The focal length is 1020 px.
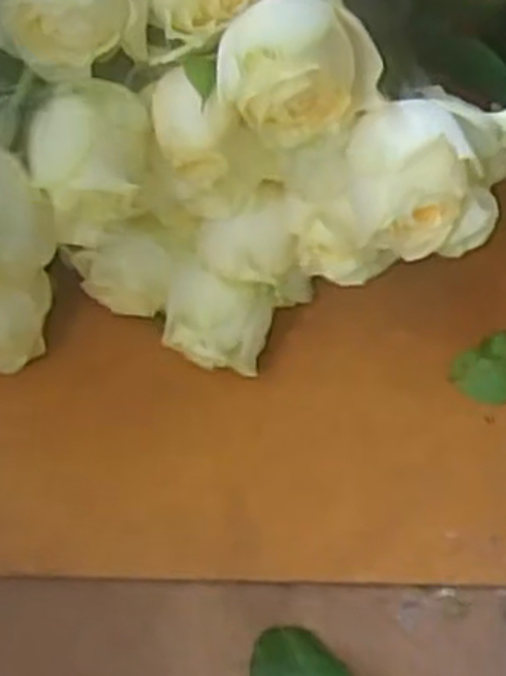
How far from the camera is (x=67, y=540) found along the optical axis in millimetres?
398

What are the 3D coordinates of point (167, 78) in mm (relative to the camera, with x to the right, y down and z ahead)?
(-30, -90, 346)

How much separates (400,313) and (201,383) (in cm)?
9.1

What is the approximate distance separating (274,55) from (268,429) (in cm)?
16.3

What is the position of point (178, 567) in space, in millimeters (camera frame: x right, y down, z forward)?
(-27, 84, 394)

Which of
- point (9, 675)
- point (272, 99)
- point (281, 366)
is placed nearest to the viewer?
point (272, 99)

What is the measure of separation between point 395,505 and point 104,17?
0.21 metres

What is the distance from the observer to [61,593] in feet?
1.28

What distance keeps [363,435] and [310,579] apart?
2.35 inches

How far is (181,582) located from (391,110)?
0.19 metres

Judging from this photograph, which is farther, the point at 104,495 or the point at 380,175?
the point at 104,495

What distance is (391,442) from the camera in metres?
0.41

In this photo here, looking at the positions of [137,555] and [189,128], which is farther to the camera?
[137,555]

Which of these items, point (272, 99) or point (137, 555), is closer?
point (272, 99)

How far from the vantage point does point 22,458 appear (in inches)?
16.24

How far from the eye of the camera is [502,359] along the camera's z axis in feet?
1.39

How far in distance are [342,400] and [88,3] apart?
0.19 meters

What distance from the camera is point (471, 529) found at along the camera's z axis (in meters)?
0.40

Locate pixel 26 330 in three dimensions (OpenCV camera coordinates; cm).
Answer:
(-9.0, -0.4, 41.3)

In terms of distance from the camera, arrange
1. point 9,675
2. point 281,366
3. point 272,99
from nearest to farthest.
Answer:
1. point 272,99
2. point 9,675
3. point 281,366

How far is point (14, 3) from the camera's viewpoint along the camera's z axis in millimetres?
326

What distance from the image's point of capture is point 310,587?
393 millimetres

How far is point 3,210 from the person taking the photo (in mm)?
333
